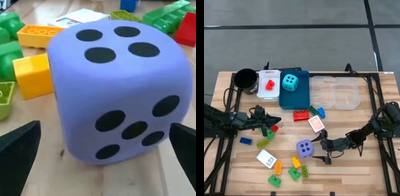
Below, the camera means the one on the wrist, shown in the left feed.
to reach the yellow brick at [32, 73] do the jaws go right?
No.

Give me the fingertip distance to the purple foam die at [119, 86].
Distance from the claw tips to the purple foam die at [119, 86] is estimated at 37 mm.

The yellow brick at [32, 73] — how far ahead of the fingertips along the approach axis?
The gripper's remaining advance to be level with the yellow brick at [32, 73] is 66 mm.

